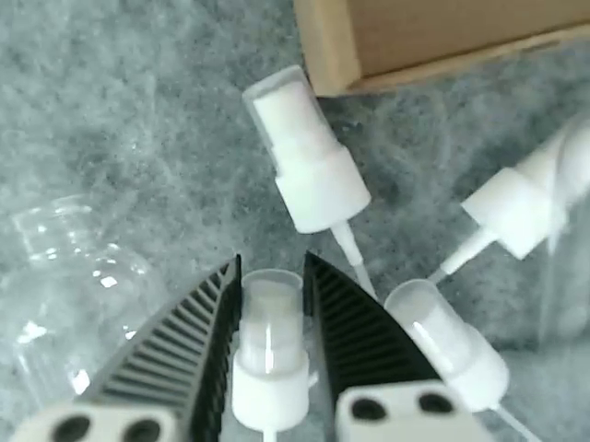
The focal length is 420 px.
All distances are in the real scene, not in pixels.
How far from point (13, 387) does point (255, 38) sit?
148 millimetres

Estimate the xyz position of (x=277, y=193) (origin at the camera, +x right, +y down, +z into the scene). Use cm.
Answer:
(-0.5, -1.0, 13.0)

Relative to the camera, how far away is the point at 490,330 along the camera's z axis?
5.60 inches

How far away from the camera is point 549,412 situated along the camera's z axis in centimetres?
15.1

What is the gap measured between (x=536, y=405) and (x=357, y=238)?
93mm

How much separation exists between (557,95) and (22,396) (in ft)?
0.670

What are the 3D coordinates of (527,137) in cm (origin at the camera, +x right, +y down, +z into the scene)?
(7.0, -2.6, 12.5)

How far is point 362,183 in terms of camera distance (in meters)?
0.123

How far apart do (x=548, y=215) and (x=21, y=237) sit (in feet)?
0.538

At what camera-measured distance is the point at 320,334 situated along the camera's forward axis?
0.099 m

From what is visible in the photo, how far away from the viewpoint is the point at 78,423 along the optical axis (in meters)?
0.071

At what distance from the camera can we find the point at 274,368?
124mm

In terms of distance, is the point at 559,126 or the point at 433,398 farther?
the point at 559,126

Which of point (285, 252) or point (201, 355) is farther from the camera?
point (285, 252)

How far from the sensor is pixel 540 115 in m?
0.123

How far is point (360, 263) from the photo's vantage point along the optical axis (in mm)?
133

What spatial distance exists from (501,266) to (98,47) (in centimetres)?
14.1

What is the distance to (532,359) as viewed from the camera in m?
0.145

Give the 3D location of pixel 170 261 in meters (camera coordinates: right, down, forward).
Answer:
(-0.041, 0.012, 0.136)

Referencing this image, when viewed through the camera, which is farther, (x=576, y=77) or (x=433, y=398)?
(x=576, y=77)

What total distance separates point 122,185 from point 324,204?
64 mm
